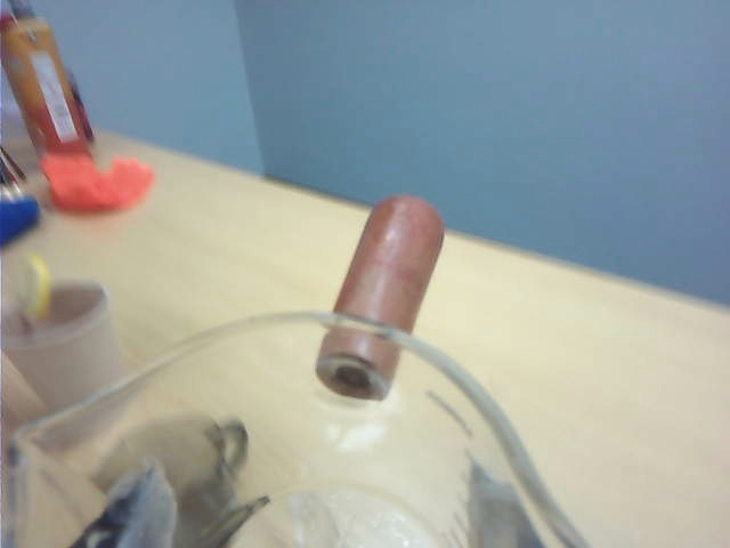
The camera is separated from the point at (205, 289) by 1.8 feet.
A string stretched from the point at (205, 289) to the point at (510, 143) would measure 4.4 feet.
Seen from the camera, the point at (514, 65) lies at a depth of 5.0 feet.
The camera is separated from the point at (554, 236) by 5.6 feet.
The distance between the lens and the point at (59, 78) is 2.7 feet.
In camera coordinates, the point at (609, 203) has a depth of 5.0 feet.
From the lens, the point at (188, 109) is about 7.3 feet away.
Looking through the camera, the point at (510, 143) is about 5.4 feet away.
